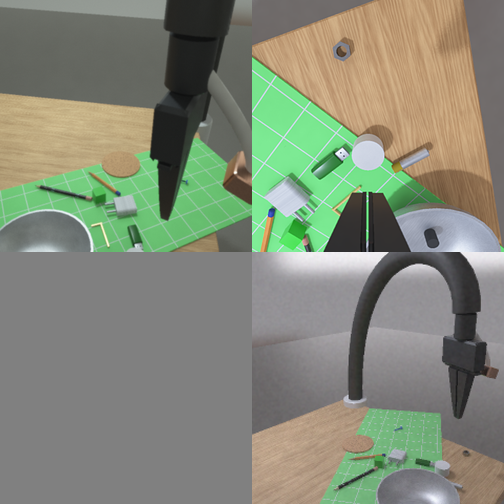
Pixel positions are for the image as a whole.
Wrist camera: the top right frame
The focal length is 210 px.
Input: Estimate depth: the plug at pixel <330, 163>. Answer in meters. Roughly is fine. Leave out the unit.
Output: 0.24
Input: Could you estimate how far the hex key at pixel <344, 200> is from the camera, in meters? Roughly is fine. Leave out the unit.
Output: 0.26
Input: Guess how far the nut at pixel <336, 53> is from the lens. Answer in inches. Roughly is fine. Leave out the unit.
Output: 8
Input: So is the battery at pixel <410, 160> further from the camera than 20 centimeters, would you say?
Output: Yes.
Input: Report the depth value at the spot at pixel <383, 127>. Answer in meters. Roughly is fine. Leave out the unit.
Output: 0.24
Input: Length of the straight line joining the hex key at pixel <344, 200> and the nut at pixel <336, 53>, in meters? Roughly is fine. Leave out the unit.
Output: 0.17
